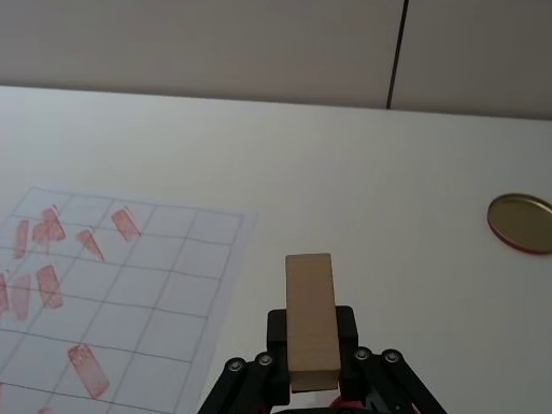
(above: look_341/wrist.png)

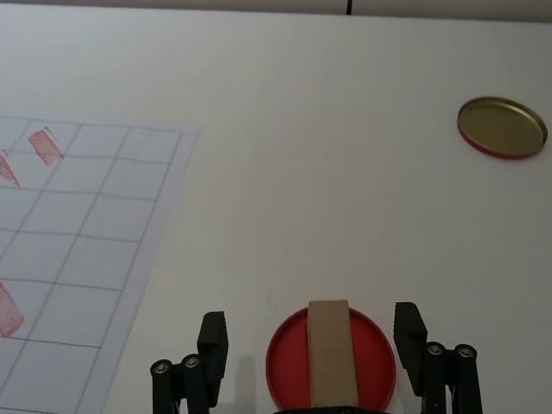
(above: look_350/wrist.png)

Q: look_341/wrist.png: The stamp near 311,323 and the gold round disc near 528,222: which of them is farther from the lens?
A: gold round disc
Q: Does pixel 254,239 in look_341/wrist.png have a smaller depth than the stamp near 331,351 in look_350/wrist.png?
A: no
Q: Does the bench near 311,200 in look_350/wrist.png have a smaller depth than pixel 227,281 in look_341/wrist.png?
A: yes
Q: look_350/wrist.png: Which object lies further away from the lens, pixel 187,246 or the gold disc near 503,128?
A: gold disc near 503,128
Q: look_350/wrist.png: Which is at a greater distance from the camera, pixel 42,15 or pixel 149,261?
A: pixel 42,15
